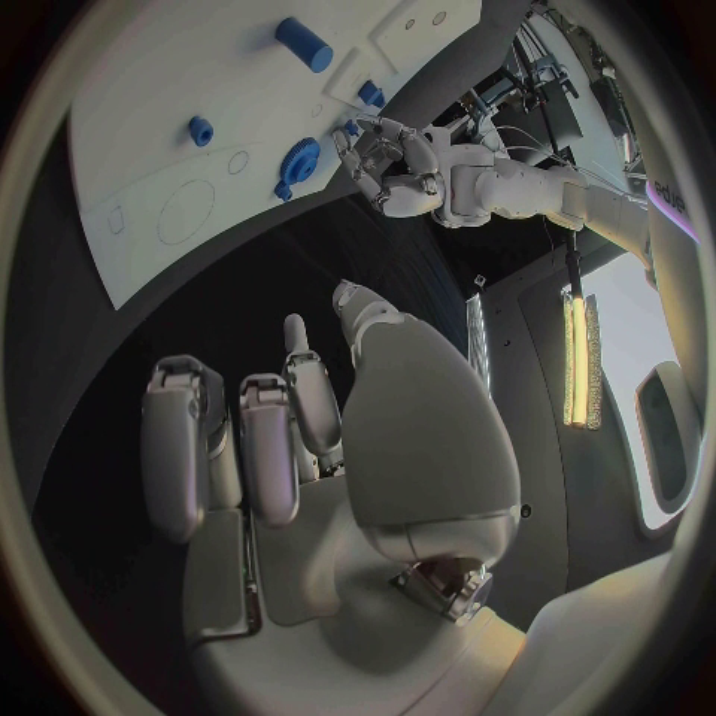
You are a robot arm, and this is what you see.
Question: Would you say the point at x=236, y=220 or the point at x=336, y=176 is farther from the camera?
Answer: the point at x=336, y=176

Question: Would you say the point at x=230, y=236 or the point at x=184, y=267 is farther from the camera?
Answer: the point at x=230, y=236

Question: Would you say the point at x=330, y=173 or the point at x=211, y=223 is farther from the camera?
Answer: the point at x=330, y=173

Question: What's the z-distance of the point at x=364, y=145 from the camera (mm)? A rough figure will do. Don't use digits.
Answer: three hundred twenty-one millimetres

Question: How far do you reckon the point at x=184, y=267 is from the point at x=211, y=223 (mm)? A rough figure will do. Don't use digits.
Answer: fifty-eight millimetres

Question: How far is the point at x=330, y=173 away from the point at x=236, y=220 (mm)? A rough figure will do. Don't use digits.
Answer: two hundred eleven millimetres

